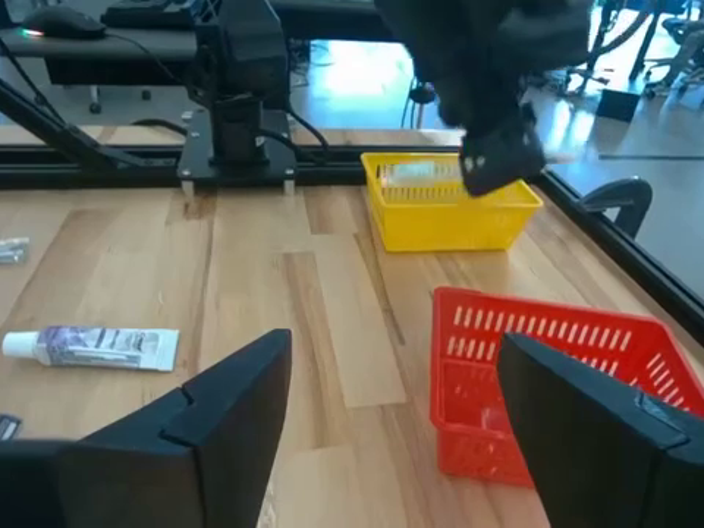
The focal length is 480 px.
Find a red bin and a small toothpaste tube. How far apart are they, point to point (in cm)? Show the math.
Red bin: pixel (477, 387), depth ≈ 32.0 cm
Small toothpaste tube: pixel (93, 348), depth ≈ 30.3 cm
Offset across the image ≈ 25.2 cm
Depth offset = 32.0 − 30.3 = 1.7 cm
Straight-line distance = √(offset across the image² + depth offset²) = √(25.2² + 1.7²) = 25.3 cm
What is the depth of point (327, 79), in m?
3.53
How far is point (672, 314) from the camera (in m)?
0.40
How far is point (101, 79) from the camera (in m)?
0.74
